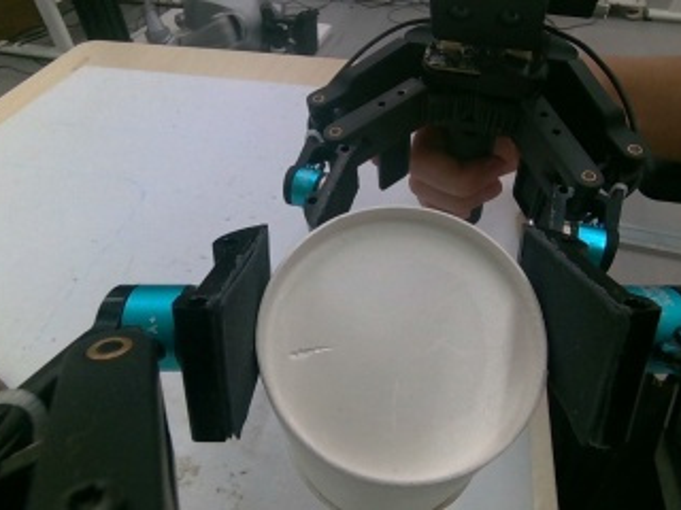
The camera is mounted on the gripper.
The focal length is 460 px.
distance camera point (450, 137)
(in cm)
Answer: 21.9 cm
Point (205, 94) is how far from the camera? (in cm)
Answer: 50.5 cm
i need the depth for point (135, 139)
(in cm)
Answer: 44.8 cm
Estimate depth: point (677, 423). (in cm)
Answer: 6.7 cm
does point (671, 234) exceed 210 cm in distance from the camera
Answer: no
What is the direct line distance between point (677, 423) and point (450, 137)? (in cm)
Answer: 17.2 cm
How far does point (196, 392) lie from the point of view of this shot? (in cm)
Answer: 7.7 cm
